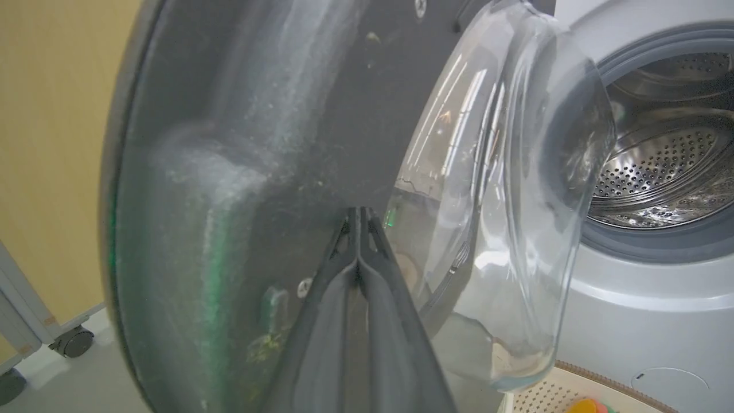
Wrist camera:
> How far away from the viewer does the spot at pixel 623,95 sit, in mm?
~624 mm
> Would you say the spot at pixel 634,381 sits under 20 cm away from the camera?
No
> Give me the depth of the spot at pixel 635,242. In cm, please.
~43.2 cm
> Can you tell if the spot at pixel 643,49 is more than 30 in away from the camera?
No
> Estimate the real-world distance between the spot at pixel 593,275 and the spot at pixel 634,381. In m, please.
~0.249 m
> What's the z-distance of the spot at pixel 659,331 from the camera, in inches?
~17.3 in
